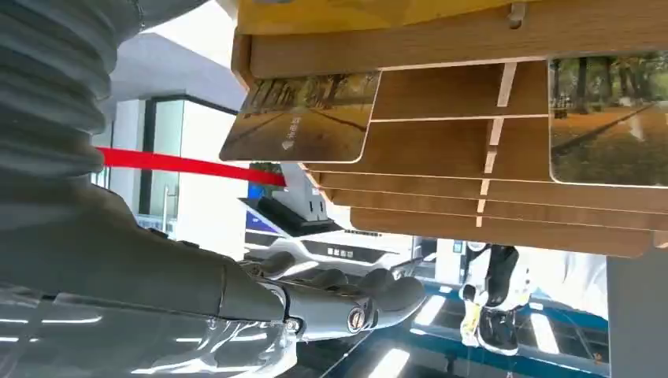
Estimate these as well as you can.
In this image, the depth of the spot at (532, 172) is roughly 0.167 m.
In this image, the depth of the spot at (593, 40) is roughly 0.097 m.
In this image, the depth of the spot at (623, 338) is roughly 0.248 m.
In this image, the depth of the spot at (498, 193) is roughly 0.192 m.
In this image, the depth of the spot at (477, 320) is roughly 1.978 m.
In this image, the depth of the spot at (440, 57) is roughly 0.113 m.
